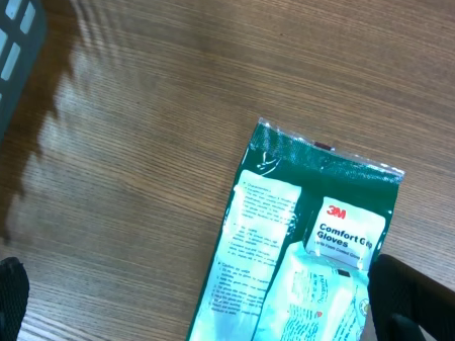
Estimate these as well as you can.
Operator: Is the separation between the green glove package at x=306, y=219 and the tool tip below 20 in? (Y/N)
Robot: Y
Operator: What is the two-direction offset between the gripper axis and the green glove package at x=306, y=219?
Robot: 3.5 in right; 3.6 in down
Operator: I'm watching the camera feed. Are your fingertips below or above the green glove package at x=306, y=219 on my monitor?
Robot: below
